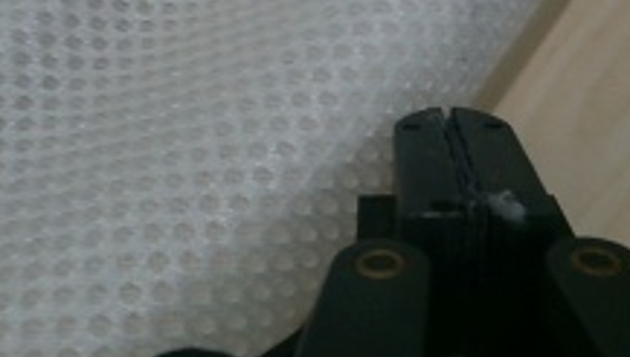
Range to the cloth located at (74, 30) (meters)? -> 0.144
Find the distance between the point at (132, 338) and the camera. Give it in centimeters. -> 11.3
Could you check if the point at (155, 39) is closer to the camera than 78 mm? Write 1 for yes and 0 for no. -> 0
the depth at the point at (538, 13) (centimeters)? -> 13.8
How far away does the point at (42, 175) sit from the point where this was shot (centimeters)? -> 13.9
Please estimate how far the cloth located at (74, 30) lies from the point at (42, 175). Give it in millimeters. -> 33
